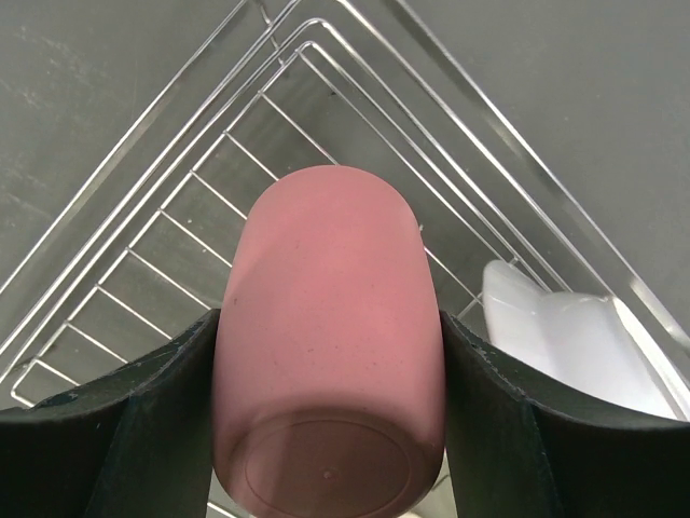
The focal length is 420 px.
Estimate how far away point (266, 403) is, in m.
0.09
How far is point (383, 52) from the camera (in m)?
0.27
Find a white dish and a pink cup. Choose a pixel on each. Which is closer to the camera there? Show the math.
White dish: pixel (568, 335), depth ≈ 19.2 cm
Pink cup: pixel (329, 377), depth ≈ 8.8 cm
Depths: 8.8 < 19.2
Closer to the camera: pink cup
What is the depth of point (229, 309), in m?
0.11
